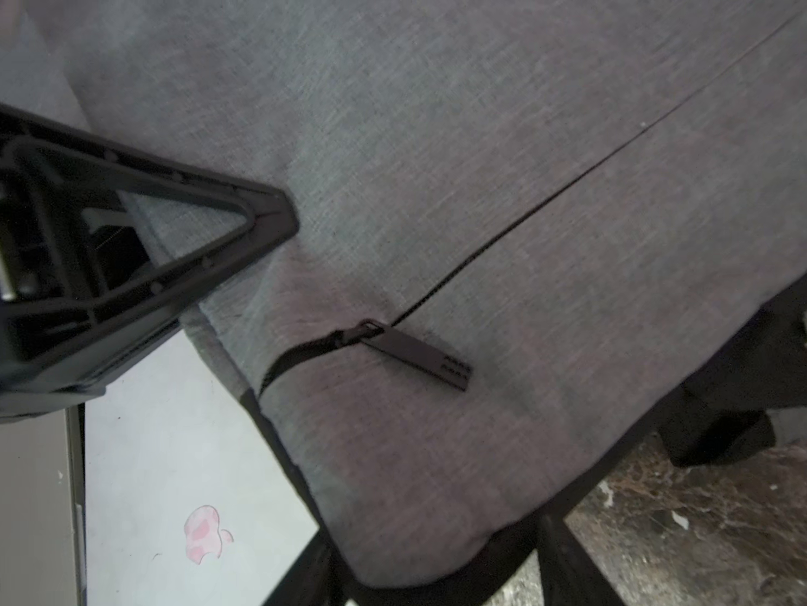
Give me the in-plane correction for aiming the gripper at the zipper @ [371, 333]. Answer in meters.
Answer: left: 0.022 meters, then up: 0.038 meters
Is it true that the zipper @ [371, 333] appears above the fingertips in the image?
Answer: yes
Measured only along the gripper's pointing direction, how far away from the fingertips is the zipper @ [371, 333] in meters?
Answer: 0.033 meters
